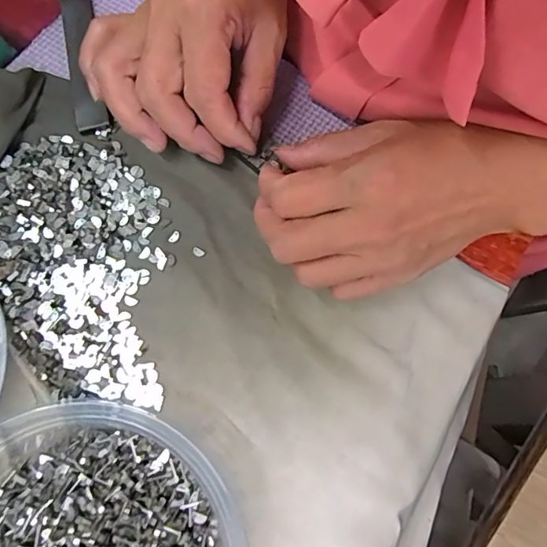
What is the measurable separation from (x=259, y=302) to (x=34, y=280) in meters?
0.113

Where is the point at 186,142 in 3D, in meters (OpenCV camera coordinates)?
(-0.043, -0.067, 0.231)

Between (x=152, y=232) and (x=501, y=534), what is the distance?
206 millimetres

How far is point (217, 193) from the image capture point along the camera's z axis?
258mm

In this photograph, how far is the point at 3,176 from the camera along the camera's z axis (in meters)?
0.250

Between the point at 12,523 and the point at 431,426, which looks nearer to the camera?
the point at 12,523

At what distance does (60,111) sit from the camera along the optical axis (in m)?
0.262

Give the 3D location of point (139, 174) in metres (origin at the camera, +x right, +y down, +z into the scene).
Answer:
(-0.073, -0.056, 0.258)

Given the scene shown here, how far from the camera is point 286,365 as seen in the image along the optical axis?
244 millimetres

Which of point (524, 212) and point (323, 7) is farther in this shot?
point (524, 212)

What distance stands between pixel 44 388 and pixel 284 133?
181mm

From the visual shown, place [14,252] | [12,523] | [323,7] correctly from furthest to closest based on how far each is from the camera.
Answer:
1. [14,252]
2. [12,523]
3. [323,7]

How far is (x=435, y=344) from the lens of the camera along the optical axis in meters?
0.253

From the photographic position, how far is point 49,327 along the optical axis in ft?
0.799

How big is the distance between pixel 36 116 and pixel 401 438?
10.17 inches

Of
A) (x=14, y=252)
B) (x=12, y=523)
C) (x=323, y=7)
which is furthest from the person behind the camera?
(x=14, y=252)

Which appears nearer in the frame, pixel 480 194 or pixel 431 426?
pixel 480 194

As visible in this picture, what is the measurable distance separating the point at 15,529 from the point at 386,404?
16.6 cm

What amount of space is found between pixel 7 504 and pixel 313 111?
9.38 inches

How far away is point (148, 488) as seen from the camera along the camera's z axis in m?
0.213

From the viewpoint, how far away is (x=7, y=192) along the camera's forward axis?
247mm

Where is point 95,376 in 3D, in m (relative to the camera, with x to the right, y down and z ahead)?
(-0.085, 0.047, 0.241)

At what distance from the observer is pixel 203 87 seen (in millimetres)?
213
